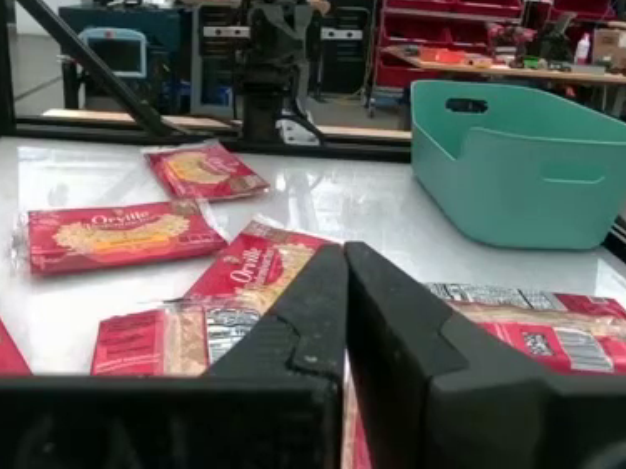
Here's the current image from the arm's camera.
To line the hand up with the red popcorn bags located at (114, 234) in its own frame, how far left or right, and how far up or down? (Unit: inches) 6 in to the left, 6 in down.
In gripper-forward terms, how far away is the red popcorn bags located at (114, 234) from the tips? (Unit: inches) 13 in.
